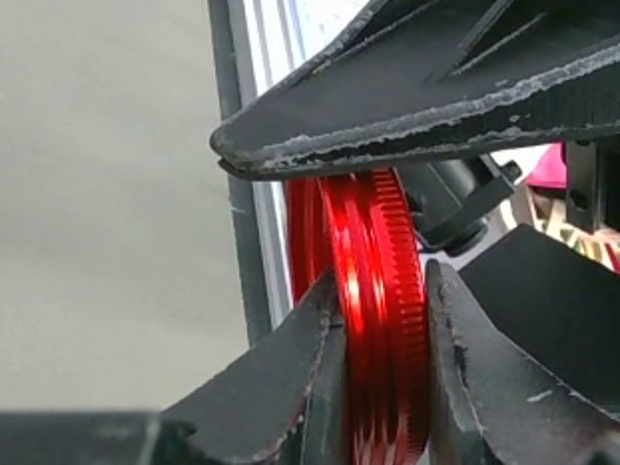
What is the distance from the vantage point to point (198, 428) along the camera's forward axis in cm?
7.6

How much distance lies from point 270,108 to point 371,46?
0.88 inches

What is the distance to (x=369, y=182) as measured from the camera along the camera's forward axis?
128 millimetres

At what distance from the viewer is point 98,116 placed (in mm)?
477

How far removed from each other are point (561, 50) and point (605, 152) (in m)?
0.067

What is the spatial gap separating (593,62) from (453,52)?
0.024 m

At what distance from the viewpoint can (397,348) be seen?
113mm

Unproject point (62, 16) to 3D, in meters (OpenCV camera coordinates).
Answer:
(-0.154, -0.135, 0.493)

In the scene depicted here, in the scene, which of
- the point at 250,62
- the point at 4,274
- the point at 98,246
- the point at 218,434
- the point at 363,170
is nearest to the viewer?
the point at 218,434

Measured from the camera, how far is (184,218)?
19.24 inches

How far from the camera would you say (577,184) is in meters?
0.191

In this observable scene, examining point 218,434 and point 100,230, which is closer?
point 218,434

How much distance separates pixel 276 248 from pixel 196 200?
0.068m

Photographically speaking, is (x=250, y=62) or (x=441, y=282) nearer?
(x=441, y=282)

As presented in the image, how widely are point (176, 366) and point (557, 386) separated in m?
0.364

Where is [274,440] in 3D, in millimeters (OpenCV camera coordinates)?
(-3, 18, 70)

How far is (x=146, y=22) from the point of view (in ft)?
1.803

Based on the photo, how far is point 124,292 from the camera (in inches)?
16.99

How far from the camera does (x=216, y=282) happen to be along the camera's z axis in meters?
0.482

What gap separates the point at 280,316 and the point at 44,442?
18.91 inches

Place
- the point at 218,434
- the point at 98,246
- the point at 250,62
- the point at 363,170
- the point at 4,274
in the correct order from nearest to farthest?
the point at 218,434, the point at 363,170, the point at 4,274, the point at 98,246, the point at 250,62

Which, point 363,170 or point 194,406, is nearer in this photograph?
point 194,406

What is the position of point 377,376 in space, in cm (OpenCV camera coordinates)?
(1.0, 2.1, 11.3)
